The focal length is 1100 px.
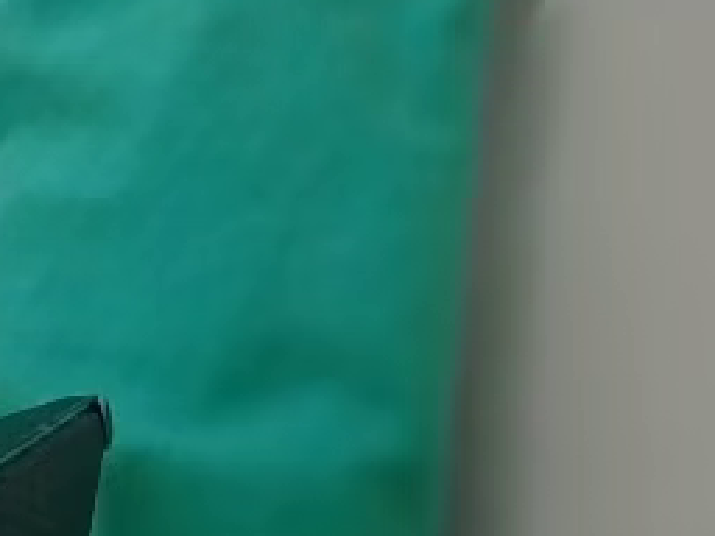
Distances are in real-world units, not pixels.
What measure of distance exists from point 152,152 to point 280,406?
3.5 cm

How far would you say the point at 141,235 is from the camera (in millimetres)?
117

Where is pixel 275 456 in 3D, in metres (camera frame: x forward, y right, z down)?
(0.102, -0.008, 0.018)

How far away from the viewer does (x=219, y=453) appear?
0.337 feet

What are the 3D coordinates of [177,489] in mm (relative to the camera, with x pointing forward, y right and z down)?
(102, -17, 21)

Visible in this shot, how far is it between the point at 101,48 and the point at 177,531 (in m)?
0.061

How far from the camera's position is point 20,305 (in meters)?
0.120

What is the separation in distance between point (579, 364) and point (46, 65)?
75 mm

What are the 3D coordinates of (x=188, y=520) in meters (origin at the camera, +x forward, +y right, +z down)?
(0.101, -0.016, 0.023)

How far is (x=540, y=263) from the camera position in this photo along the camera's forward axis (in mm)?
149

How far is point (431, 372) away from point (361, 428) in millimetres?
11

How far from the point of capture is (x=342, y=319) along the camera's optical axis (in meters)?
0.108

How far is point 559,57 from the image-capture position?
169 mm

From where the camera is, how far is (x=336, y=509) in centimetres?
10.1

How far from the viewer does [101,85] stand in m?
0.129

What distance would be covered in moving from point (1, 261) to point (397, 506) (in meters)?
0.054

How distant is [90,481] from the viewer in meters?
0.090

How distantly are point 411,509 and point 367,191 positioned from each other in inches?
1.32
